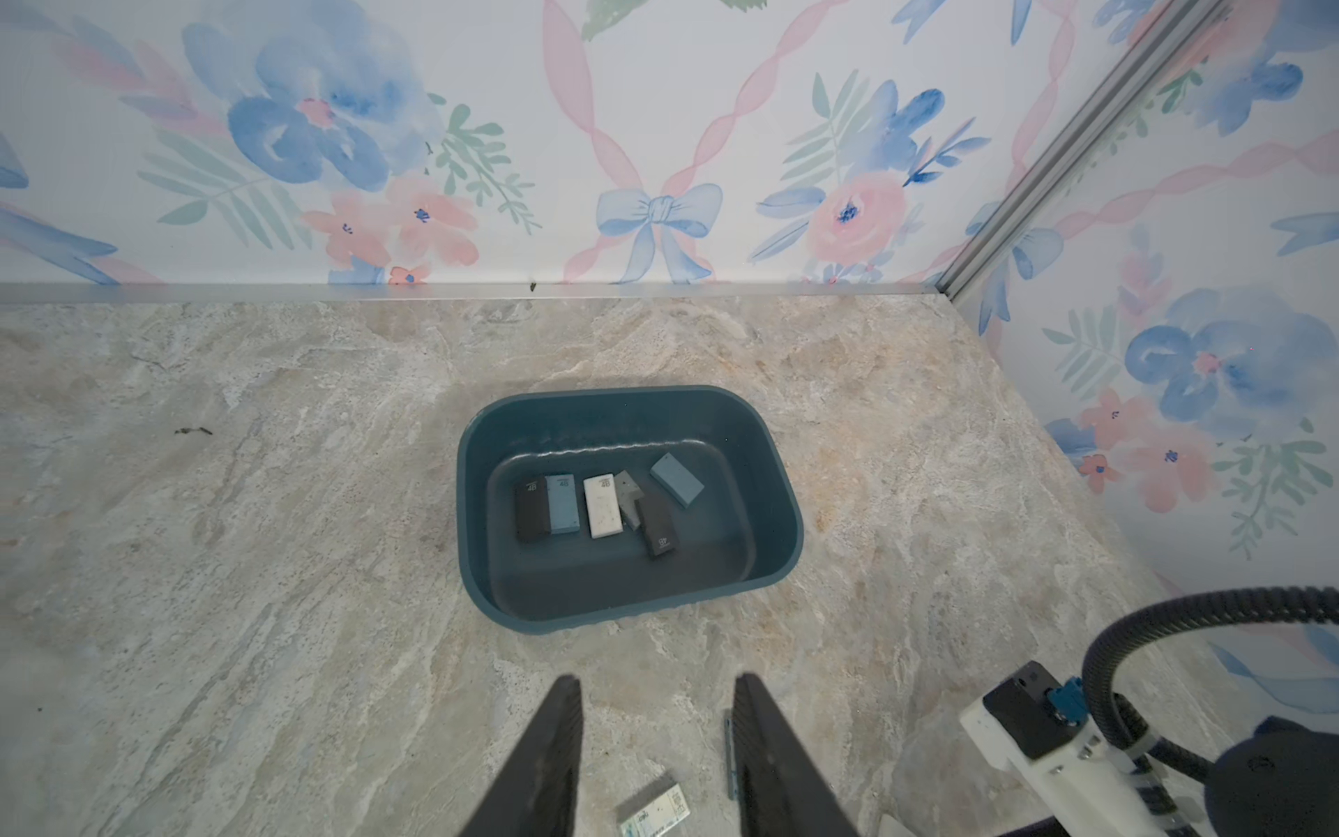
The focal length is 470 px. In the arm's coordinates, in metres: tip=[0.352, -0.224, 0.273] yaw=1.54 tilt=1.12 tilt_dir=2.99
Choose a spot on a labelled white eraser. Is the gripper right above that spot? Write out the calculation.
Labelled white eraser: pixel (653, 811)
Going straight down, the gripper lands at: (564, 763)
Offset right in the image ≈ 0.056 m
Offset up in the image ≈ -0.023 m
Image right, in the arm's axes = (cos(yaw), sin(yaw)) = (cos(1.54), sin(1.54)) = (0.031, 1.000)
Image up, in the arm's axes = (-sin(yaw), cos(yaw)) = (-1.000, 0.031)
Move = offset right × image right + offset up × image up = 0.056 × (0.031, 1.000) + (-0.023) × (-1.000, 0.031) = (0.025, 0.055) m
Target = tip + move = (0.352, -0.224) + (0.025, 0.055) = (0.377, -0.169) m
Distance to move = √(0.025² + 0.055²) = 0.060 m
Lined up (within 0.02 m)? 0.060 ≥ 0.02, so no
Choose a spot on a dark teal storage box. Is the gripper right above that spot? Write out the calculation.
Dark teal storage box: pixel (600, 570)
Going straight down, the gripper lands at: (564, 763)
Offset right in the image ≈ 0.013 m
Offset up in the image ≈ 0.116 m
Image right, in the arm's axes = (cos(yaw), sin(yaw)) = (cos(1.54), sin(1.54)) = (0.031, 1.000)
Image up, in the arm's axes = (-sin(yaw), cos(yaw)) = (-1.000, 0.031)
Move = offset right × image right + offset up × image up = 0.013 × (0.031, 1.000) + 0.116 × (-1.000, 0.031) = (-0.116, 0.017) m
Target = tip + move = (0.352, -0.224) + (-0.116, 0.017) = (0.236, -0.207) m
Distance to move = √((-0.116)² + 0.017²) = 0.117 m
Lined up (within 0.02 m)? 0.117 ≥ 0.02, so no
